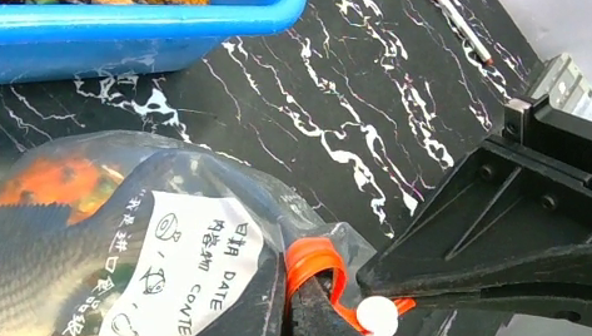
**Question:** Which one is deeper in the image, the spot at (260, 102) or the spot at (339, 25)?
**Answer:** The spot at (339, 25).

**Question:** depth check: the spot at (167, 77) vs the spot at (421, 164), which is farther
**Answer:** The spot at (421, 164).

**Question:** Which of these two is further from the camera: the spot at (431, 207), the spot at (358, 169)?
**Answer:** The spot at (358, 169).

